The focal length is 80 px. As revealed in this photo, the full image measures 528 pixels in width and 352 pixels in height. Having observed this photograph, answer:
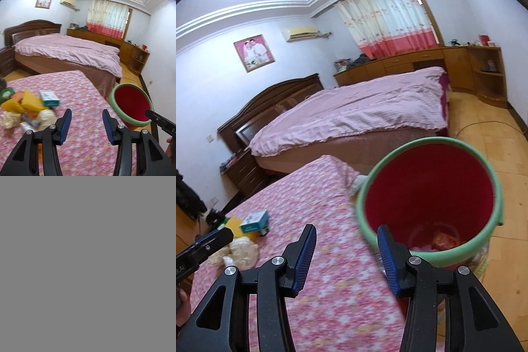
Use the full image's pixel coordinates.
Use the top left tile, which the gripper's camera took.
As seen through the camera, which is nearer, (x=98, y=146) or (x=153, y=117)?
(x=153, y=117)

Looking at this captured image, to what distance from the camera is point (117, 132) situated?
0.070m

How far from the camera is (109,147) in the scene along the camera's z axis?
18.0 cm

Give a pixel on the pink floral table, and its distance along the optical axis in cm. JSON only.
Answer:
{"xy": [83, 94], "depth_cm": 32.6}

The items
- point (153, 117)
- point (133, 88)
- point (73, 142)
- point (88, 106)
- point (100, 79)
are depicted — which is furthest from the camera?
point (100, 79)

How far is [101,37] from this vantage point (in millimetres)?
2634

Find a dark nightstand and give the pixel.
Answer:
(6, 61)

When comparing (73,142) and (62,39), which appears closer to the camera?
(73,142)

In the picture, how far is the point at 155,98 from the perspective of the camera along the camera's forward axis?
1078 mm

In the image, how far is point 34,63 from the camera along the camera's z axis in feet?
3.352

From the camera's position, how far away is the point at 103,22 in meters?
2.459

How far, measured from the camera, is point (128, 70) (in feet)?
7.569

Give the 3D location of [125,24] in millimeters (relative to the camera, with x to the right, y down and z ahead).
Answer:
(1455, -2479, 2272)

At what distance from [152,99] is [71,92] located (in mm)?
1491

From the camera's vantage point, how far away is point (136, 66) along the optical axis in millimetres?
2220

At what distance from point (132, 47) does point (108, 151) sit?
2914 mm

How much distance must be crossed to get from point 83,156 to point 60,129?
15.3cm

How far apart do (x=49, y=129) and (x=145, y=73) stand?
233.6 cm

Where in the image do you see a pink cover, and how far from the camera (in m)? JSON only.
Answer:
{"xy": [68, 51], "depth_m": 0.939}

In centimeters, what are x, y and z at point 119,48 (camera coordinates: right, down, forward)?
(112.2, -143.4, 263.0)
